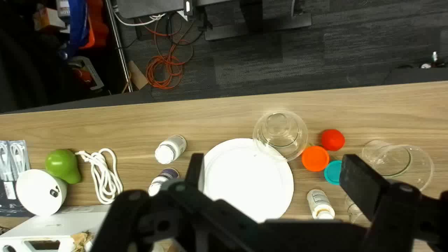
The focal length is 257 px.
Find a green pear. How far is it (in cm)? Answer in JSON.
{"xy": [62, 165], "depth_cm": 60.1}
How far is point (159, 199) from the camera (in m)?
0.115
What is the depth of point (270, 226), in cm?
9.1
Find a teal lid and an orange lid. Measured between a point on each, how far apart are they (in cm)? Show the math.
Teal lid: at (332, 171), depth ≈ 51.0 cm
Orange lid: at (315, 158), depth ≈ 50.7 cm
Gap in the image plane ≈ 4.3 cm
Depth gap = 51.0 - 50.7 = 0.3 cm
Straight-line distance = √(gap in the image plane² + depth gap²) = √(4.3² + 0.3²) = 4.3 cm
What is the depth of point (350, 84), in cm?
152.0
